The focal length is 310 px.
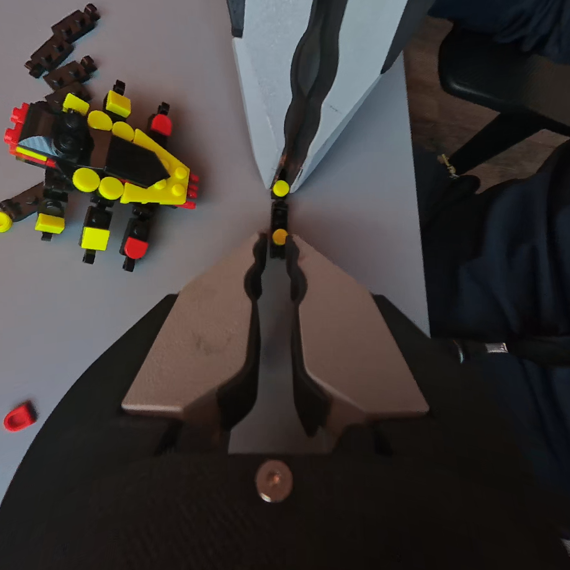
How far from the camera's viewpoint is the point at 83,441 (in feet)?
0.196

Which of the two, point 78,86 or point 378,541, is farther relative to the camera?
point 78,86

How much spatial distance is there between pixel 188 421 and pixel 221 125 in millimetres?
143

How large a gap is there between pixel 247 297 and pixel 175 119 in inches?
4.30

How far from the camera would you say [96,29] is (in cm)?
13.8

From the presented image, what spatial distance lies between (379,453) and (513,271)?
0.252 meters

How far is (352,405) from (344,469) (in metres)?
0.015

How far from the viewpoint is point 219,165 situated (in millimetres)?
152

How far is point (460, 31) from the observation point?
29.8 cm

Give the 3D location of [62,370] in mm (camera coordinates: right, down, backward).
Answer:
(-89, 34, -124)

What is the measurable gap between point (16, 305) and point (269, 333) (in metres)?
0.105

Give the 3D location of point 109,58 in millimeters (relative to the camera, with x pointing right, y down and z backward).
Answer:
(-84, -108, -138)

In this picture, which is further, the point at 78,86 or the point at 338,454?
the point at 78,86

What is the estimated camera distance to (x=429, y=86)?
1179mm

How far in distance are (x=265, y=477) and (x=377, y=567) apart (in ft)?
0.063

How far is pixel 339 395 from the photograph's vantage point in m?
0.069

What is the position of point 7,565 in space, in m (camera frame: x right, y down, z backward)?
(-0.040, 0.040, -0.046)

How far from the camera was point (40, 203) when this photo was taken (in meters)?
0.111

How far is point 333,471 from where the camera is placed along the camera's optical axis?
2.10 inches

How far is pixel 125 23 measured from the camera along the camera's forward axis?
142 mm
